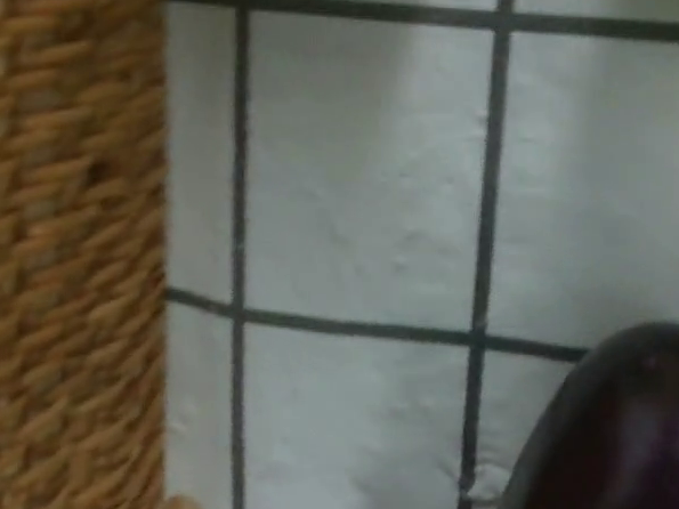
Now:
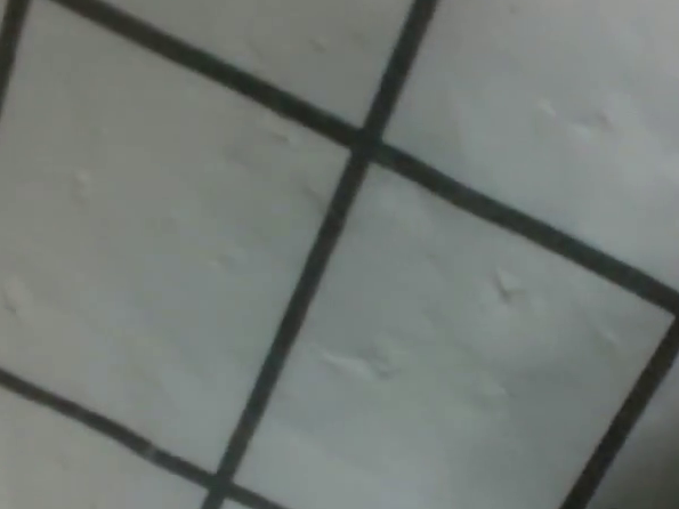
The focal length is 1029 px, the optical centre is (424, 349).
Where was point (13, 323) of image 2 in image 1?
out of view
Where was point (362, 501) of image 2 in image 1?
out of view
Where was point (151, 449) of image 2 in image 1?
out of view
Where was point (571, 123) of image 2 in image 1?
out of view
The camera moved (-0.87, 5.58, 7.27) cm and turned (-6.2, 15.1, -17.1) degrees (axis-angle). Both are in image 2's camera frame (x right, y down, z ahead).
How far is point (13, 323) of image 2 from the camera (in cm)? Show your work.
In image 1: out of view, so can't triangulate
Estimated depth ≈ 12.3 cm
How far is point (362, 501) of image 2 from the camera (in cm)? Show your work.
In image 1: out of view, so can't triangulate
Estimated depth ≈ 12.4 cm
